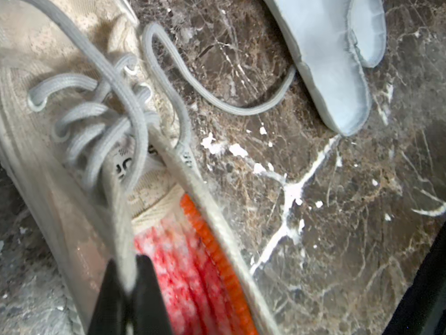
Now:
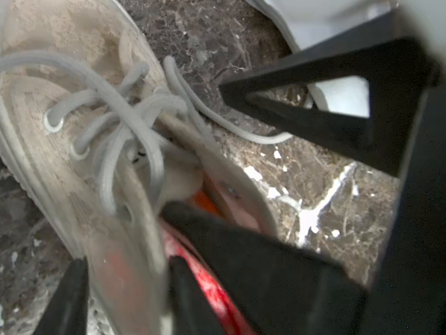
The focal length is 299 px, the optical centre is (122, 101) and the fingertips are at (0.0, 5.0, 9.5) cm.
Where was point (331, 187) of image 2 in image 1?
[316, 159]
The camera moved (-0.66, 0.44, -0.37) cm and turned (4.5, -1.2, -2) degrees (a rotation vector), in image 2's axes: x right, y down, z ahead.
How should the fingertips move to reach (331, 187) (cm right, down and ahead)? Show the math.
In image 1: (316, 159)
Lens distortion: small
Without the rotation = (316, 159) rotated by (-4.5, 1.2, 2) degrees = (326, 192)
Shift in x = 326 − 331 = -5 px, too small to triangulate
Depth by eye ≈ 23.0 cm
Right of the camera ≈ 16.1 cm
Down from the camera ≈ 6.2 cm
Offset = (right, down, depth) − fingertips = (16.1, 6.2, 23.0) − (0.0, 5.0, 9.5) = (16.1, 1.2, 13.5) cm
Between the fingers? no
